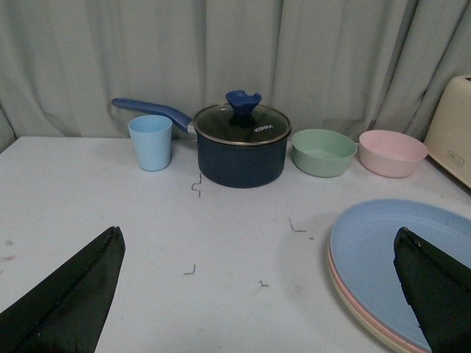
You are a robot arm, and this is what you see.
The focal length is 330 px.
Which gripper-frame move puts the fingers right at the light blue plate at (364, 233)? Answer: Right: 18.5 cm, down: 24.4 cm and forward: 26.3 cm.
